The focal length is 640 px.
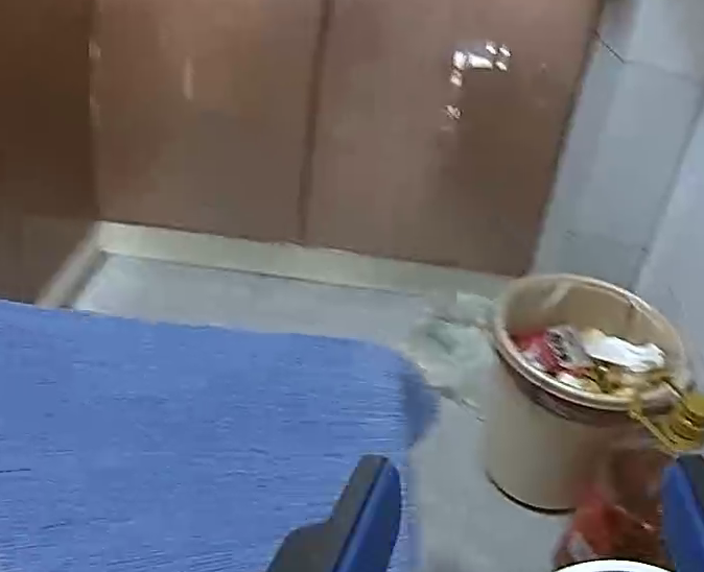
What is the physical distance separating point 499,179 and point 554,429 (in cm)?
53.2

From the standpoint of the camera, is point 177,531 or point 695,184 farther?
point 695,184

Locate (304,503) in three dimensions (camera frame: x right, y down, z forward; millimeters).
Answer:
(-32, 125, 360)

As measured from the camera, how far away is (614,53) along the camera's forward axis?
86.9 centimetres

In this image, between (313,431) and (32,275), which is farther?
(32,275)

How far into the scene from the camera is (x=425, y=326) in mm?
1198

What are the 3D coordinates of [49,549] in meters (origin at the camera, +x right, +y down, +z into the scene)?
(-0.183, 0.142, 0.317)

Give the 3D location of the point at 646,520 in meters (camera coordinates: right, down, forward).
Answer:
(0.326, 0.274, 0.644)

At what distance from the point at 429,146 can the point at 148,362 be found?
0.790 meters

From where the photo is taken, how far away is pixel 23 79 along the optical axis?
2.938 feet

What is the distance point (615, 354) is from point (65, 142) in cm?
100.4

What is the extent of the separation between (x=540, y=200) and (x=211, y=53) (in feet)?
2.183

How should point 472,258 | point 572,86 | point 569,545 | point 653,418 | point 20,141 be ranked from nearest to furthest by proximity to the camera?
point 653,418 → point 569,545 → point 20,141 → point 572,86 → point 472,258

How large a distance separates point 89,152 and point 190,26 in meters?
0.327

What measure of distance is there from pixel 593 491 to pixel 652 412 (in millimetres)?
124

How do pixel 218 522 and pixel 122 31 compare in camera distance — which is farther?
pixel 122 31

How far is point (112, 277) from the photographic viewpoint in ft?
4.178

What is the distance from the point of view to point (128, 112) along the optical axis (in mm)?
1145

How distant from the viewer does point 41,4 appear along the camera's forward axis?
2.876 ft

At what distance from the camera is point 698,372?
2.477 ft

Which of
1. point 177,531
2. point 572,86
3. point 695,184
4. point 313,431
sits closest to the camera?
point 177,531

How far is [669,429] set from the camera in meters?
0.615

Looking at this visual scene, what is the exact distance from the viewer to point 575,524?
0.741 meters
